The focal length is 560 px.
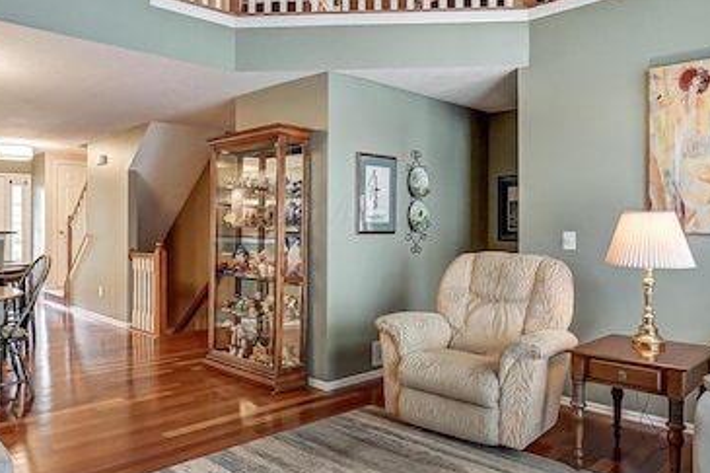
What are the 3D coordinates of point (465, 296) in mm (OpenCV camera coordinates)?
(714, 394, 3886)

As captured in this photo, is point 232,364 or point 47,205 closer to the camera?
point 232,364

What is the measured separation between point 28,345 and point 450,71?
12.9 ft

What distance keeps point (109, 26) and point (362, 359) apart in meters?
3.04

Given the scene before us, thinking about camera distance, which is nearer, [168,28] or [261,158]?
[168,28]

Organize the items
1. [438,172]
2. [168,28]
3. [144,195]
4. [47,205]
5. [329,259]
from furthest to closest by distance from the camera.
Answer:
[47,205], [144,195], [438,172], [329,259], [168,28]

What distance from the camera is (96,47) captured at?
331 cm

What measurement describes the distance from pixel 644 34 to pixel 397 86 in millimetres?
1726

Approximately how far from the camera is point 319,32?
4061 mm

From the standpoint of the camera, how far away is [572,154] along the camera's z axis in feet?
13.2

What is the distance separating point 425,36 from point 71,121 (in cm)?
396

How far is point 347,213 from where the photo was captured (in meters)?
4.32

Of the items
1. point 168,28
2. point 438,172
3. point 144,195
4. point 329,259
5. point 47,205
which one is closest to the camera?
point 168,28

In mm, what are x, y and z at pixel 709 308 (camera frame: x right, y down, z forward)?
(2003, 401, 3535)

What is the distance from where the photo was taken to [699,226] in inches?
138

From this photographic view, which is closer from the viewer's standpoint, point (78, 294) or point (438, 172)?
point (438, 172)

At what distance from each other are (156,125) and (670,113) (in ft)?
15.3

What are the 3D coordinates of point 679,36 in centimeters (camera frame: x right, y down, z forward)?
(191, -121, 355)

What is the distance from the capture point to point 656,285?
3.73 metres

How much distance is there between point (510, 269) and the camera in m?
3.75

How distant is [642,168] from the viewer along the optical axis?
374cm

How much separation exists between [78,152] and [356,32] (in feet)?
19.4

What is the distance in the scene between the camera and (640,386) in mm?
2928
